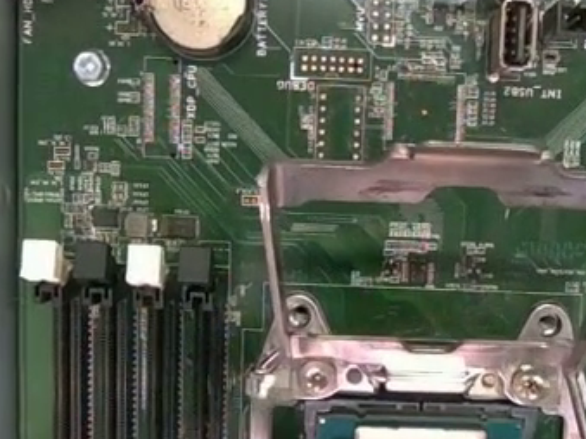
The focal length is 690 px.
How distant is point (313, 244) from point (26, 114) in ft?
0.229

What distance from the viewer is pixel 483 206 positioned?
0.150m

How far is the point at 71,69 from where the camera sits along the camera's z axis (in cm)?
15.7

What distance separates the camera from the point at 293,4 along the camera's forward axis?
152 millimetres

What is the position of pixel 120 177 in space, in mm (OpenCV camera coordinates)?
(-38, -9, 158)

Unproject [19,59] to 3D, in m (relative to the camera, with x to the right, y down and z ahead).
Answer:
(-0.060, -0.035, 0.158)

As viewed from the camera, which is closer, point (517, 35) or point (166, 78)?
point (517, 35)

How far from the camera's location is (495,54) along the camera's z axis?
14.0cm

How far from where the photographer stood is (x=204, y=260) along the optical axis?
0.457 ft

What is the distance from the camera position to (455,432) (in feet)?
0.487

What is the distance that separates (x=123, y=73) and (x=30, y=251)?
1.72 inches

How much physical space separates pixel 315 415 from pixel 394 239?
0.043m

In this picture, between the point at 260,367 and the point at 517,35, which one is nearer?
the point at 517,35

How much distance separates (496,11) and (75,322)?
0.374ft

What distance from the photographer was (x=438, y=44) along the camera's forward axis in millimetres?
149

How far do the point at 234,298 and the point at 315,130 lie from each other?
0.042 metres

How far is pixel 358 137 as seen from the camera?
0.152 metres

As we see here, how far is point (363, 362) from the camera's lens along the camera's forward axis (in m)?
0.150

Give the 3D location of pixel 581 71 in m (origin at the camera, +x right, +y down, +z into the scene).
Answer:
(0.064, -0.033, 0.146)

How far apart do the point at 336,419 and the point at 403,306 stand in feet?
0.096
